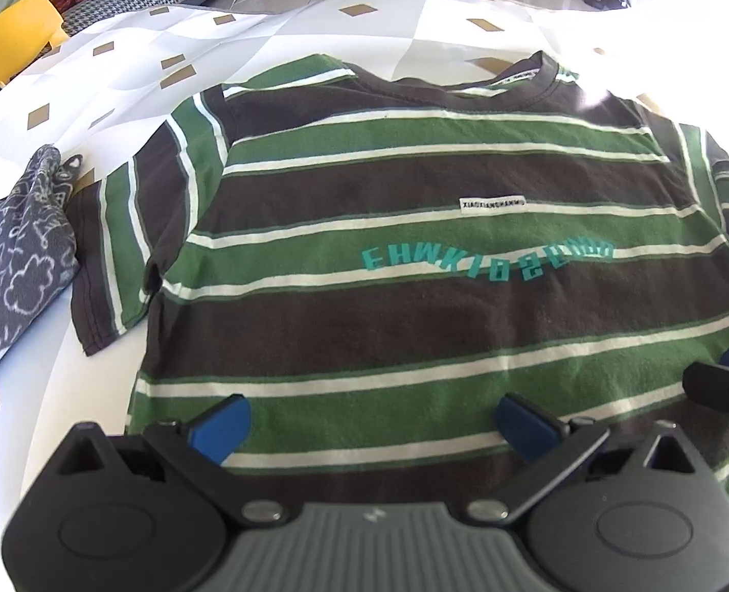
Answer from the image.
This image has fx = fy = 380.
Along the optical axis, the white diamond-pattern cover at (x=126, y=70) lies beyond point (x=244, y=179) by 260 millimetres.
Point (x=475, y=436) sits 139 millimetres from the camera.
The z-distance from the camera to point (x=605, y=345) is 152 millimetres.
